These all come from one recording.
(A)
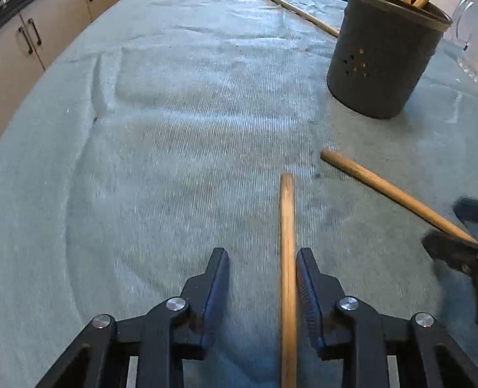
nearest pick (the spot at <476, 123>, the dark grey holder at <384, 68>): the dark grey holder at <384, 68>
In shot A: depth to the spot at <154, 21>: 0.256 metres
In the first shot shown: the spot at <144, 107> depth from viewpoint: 0.181 metres
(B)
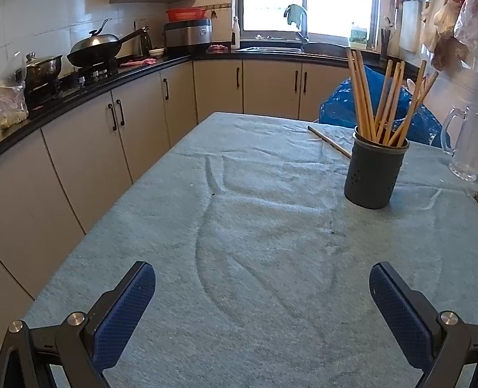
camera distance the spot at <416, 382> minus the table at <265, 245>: -0.153 metres
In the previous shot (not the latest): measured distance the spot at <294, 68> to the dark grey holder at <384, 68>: 0.088 metres
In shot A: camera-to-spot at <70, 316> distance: 0.111 metres
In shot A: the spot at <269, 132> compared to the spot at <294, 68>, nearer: the spot at <269, 132>
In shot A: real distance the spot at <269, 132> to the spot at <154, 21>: 0.236 metres
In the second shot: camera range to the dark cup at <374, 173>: 0.300 metres
